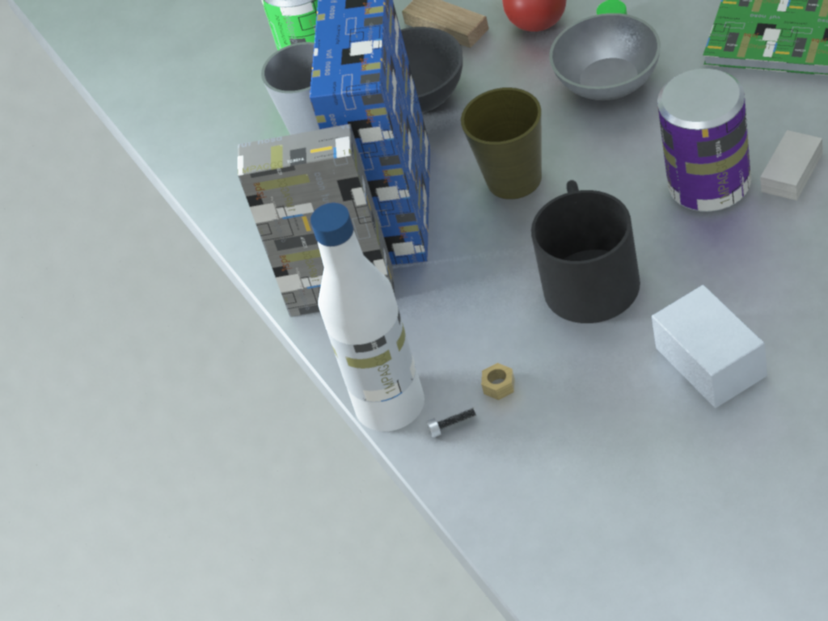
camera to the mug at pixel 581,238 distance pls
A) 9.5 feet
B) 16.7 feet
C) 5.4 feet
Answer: C
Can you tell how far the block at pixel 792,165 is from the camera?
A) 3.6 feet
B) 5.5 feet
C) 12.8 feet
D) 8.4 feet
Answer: B
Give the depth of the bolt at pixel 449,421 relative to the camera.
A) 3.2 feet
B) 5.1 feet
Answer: B
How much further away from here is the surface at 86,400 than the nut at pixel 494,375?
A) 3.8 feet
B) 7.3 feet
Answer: A
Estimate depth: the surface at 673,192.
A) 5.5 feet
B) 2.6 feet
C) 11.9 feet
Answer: A
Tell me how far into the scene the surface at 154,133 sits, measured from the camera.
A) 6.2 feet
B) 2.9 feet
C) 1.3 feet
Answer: A
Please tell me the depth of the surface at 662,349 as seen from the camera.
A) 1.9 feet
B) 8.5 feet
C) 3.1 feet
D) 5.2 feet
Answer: D
